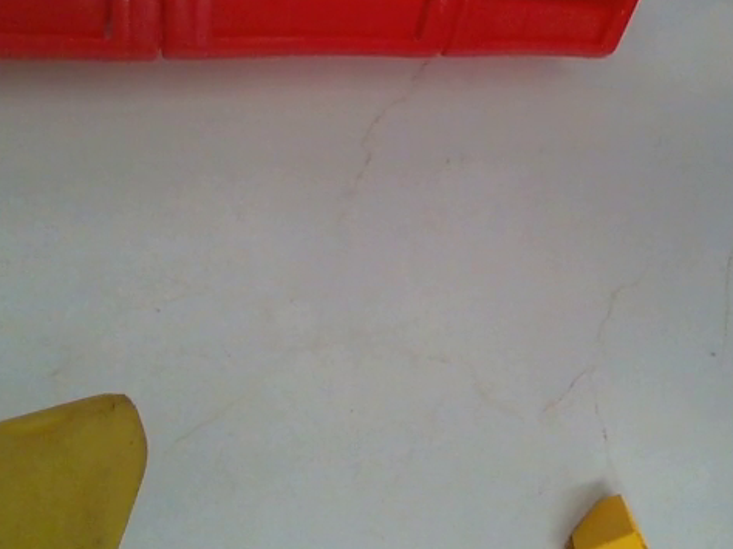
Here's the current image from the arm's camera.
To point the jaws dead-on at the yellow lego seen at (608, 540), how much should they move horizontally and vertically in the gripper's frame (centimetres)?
right: 8, down: 19
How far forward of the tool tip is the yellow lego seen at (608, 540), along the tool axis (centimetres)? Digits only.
11
